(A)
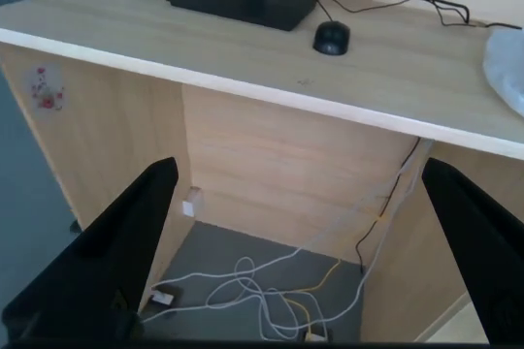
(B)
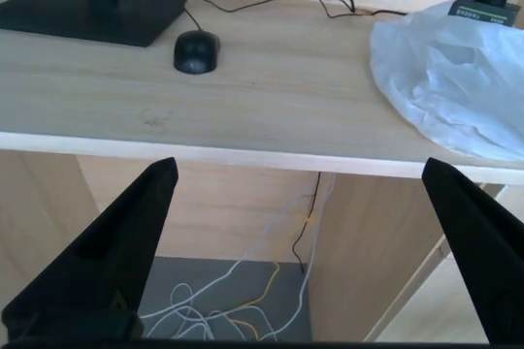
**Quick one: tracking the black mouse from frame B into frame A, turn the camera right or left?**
right

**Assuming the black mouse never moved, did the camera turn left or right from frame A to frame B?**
right

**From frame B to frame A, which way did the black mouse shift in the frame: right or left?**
right

